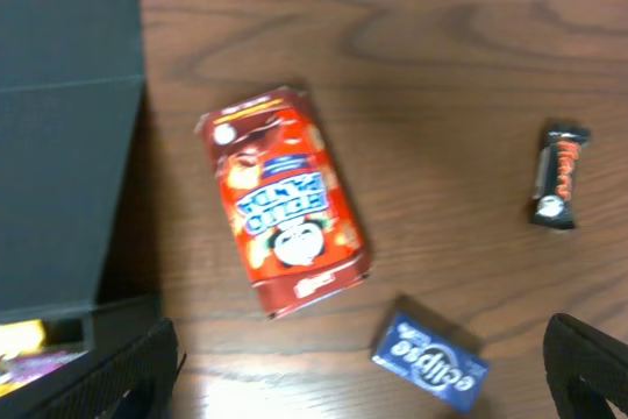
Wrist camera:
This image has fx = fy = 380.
**Where does the blue pack seen at (432, 362) sit, left or right, with respect to the gripper?
1) left
2) right**
2

**Tell me whether the jaws would still fall short of the blue pack seen at (432, 362) once pushed 20 cm along their axis.
1) Yes
2) No**
2

